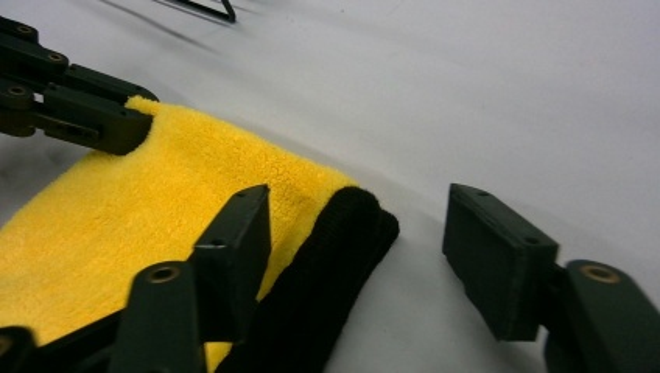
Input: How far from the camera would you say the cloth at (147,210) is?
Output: ~126 millimetres
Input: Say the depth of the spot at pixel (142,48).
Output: ~229 millimetres
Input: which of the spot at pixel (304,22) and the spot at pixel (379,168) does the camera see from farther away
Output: the spot at pixel (304,22)
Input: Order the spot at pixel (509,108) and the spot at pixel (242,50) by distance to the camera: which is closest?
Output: the spot at pixel (509,108)
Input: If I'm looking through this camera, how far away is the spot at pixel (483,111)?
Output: ~140 millimetres
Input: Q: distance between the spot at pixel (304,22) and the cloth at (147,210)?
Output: ~142 millimetres
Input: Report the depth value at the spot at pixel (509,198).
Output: ~118 millimetres
